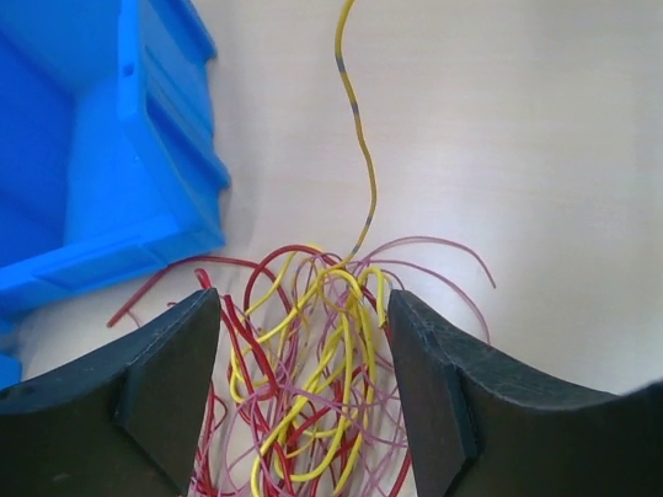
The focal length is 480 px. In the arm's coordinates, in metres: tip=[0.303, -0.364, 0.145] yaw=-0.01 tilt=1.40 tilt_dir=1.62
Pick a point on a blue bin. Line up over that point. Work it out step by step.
Blue bin: at (76, 177)
Going straight down, the gripper lands at: (377, 380)
Error right in the image ≈ -0.233 m
Error up in the image ≈ 0.175 m
Image right, in the arm's axes = (cos(yaw), sin(yaw)) = (cos(-0.01), sin(-0.01)) = (1.000, -0.010)
Image up, in the arm's axes = (-sin(yaw), cos(yaw)) = (0.010, 1.000)
Move = error right × image right + error up × image up = -0.233 × (1.000, -0.010) + 0.175 × (0.010, 1.000) = (-0.231, 0.177) m
New position = tip + move = (0.303, -0.364) + (-0.231, 0.177) = (0.072, -0.187) m
Distance to move = √((-0.231)² + 0.177²) = 0.291 m
Lined up already (within 0.02 m)? 0.291 ≥ 0.02, so no
